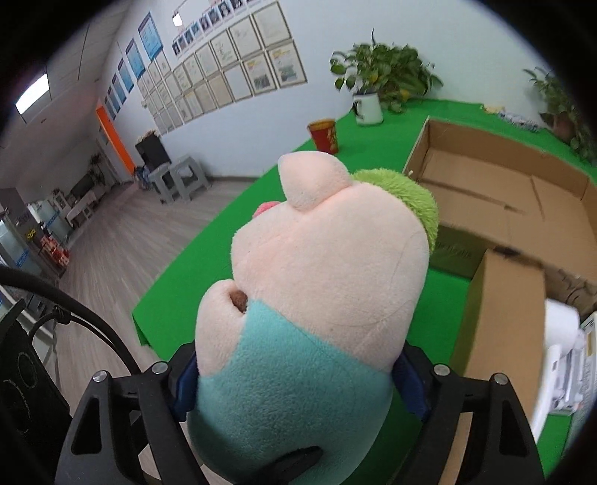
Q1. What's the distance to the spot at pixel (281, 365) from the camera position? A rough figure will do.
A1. 0.07 metres

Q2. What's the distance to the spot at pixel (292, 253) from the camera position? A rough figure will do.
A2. 0.08 metres

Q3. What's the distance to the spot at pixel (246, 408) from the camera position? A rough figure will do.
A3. 0.06 metres

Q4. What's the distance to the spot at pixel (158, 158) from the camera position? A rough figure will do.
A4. 2.21 metres

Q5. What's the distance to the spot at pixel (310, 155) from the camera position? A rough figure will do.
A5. 0.09 metres

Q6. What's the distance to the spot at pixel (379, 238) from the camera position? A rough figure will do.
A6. 0.08 metres

